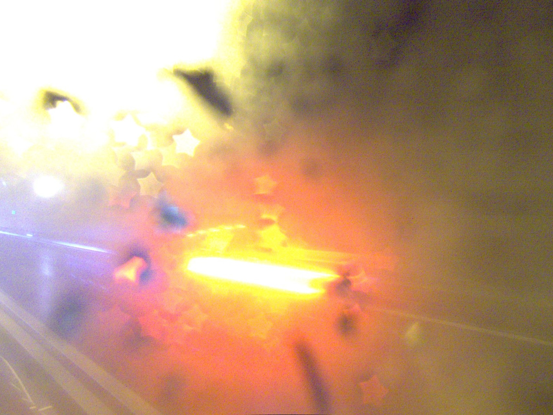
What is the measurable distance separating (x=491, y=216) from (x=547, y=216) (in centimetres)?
73

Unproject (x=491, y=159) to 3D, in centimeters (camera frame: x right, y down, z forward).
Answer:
(349, -75, 544)

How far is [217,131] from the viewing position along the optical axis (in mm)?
10124

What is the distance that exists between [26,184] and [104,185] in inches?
555

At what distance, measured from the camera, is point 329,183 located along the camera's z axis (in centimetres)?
765

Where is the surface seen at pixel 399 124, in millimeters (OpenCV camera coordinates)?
(2331, -1523, 6434)

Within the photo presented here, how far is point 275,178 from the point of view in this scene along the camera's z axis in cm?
875

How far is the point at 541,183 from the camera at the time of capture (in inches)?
197

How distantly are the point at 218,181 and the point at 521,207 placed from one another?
7629 mm

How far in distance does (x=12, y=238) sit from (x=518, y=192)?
25795 millimetres

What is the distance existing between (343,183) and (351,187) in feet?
0.69

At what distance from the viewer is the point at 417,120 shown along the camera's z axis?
6.24 meters

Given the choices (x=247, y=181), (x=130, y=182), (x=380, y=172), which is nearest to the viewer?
(x=380, y=172)

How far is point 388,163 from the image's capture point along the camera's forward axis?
21.9ft

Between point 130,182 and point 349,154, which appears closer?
point 349,154

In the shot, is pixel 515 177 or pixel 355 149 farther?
pixel 355 149

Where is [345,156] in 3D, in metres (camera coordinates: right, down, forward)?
(1.48, -1.07, 7.31)

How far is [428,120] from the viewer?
6.04m

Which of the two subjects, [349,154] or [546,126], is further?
[349,154]

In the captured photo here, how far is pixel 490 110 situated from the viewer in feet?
17.7

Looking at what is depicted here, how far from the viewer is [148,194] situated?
44.4 feet

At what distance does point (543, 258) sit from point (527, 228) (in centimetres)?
48

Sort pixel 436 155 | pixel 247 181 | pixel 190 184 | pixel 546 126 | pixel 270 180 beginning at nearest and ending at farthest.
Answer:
pixel 546 126 < pixel 436 155 < pixel 270 180 < pixel 247 181 < pixel 190 184
